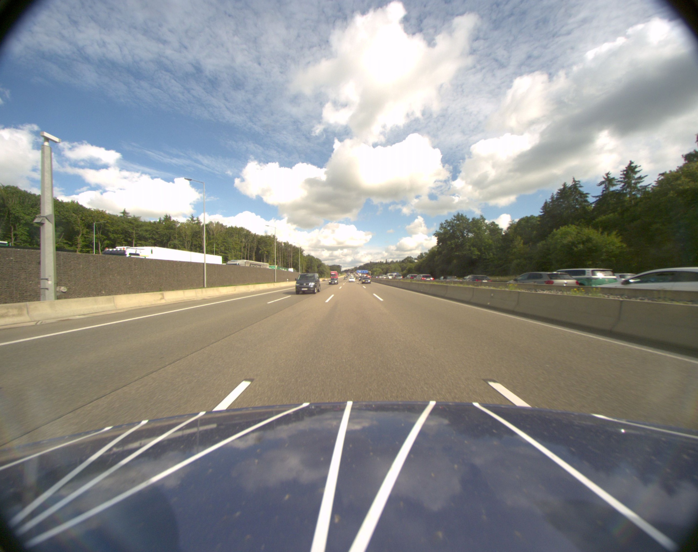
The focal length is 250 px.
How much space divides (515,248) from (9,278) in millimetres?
86775

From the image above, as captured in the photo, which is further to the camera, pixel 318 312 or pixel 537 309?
pixel 318 312

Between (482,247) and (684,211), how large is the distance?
51.1 m

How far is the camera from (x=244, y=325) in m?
8.98

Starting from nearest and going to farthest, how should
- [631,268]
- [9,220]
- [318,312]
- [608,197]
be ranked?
[318,312]
[631,268]
[608,197]
[9,220]

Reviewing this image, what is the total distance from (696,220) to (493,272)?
50.9 meters

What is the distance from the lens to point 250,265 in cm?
4794

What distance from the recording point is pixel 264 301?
17.9 meters

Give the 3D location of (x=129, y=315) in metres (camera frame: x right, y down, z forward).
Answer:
(-11.21, 1.86, 12.43)

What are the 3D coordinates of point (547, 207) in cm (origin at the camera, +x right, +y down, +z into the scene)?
(6134, -2191, 7613)

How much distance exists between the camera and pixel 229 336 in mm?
7203

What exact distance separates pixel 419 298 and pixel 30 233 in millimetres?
123230

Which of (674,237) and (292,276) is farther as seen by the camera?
(292,276)

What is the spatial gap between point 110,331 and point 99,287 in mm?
11444

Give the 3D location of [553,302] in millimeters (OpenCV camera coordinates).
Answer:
(6427, 745, 7765)

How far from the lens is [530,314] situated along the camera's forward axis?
27.9ft

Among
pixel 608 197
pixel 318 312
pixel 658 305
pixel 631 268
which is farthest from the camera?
pixel 608 197

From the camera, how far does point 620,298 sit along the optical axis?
22.8ft

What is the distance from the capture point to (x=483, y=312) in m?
10.1

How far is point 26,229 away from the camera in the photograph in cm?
7732

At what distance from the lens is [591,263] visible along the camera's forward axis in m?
35.4

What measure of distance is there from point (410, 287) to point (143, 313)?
22.0 meters

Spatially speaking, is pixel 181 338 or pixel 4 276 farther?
pixel 4 276
